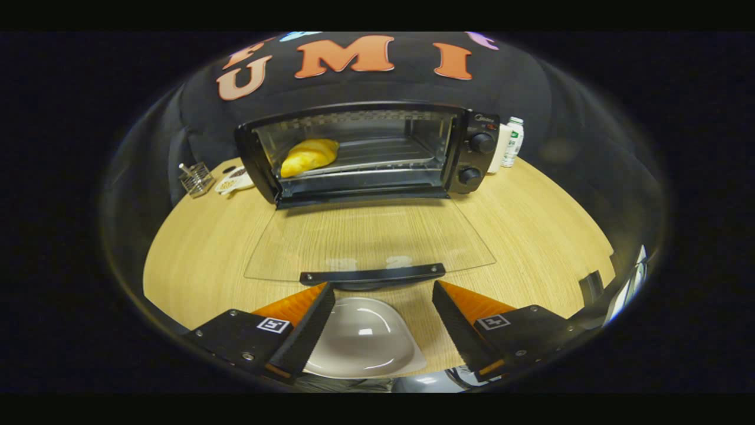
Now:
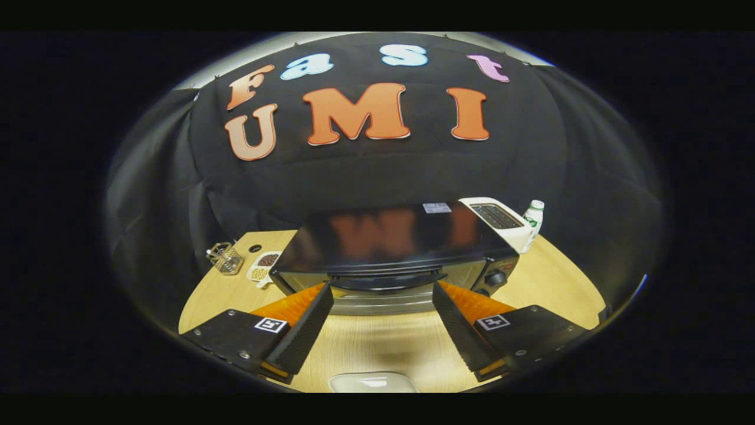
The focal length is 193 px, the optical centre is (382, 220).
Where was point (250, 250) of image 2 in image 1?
[224, 172]
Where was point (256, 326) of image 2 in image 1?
on the gripper
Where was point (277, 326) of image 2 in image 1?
on the gripper
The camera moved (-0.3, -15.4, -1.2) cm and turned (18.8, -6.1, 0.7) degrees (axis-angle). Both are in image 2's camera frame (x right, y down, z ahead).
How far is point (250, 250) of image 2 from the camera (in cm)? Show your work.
Match in image 1: (224, 172)
Lens distortion: too large to triangulate
Depth by eye ≈ 61.9 cm
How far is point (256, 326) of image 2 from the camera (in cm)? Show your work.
Match in image 1: it moves with the camera, so can't triangulate
Depth by eye ≈ 6.7 cm
